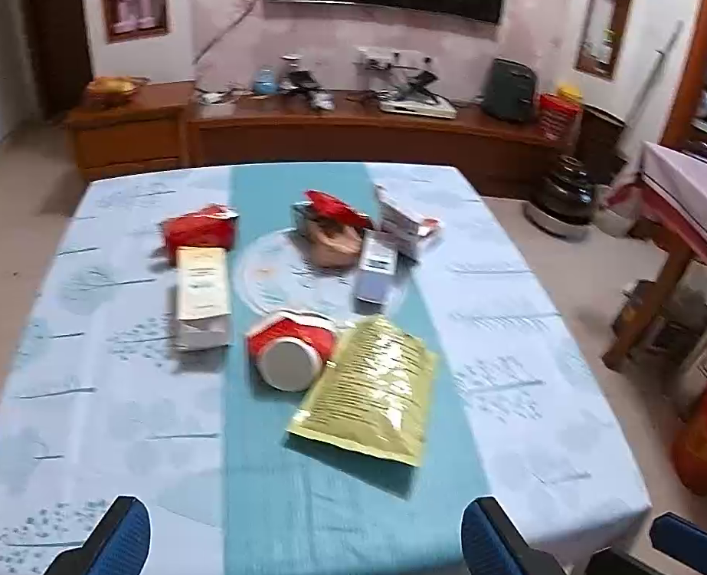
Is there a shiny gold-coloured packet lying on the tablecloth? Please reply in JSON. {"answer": "yes"}
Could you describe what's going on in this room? A table covered with a pale, leaf-patterned cloth and a teal centre strip holds an assortment of packets, boxes and a container. Behind it, a low wooden unit against a pinkish wall carries various small items, with part of a dark screen above. Dark blue gripper tips show along the bottom edge.
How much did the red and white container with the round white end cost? I can't tell its price from the photo.
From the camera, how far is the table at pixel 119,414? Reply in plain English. The table at pixel 119,414 sits about 38.0 cm away.
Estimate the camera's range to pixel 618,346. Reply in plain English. I'd estimate 142.1 cm.
